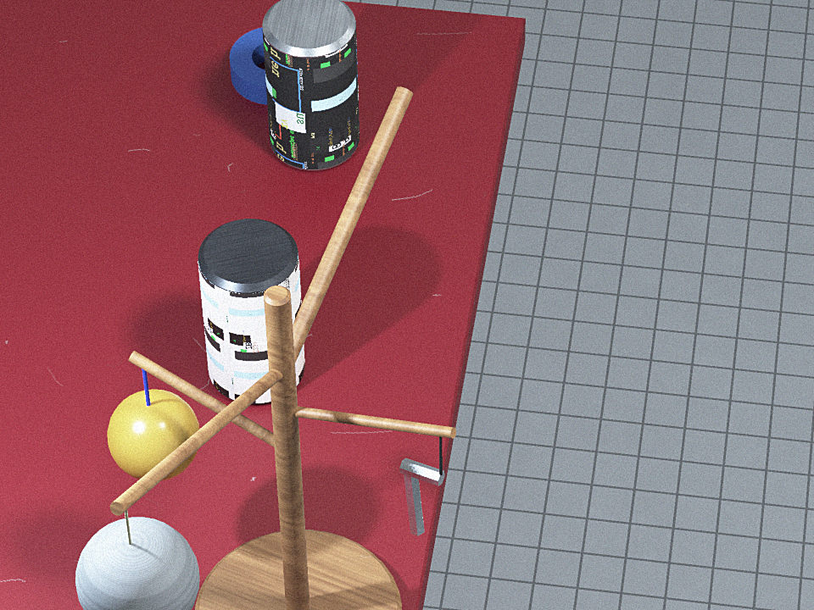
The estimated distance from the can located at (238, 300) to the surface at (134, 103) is 0.33 meters.
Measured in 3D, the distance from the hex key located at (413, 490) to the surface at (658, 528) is 1.06 meters.
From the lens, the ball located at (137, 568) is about 1.58 meters away.
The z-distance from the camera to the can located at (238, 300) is 1.94 meters.
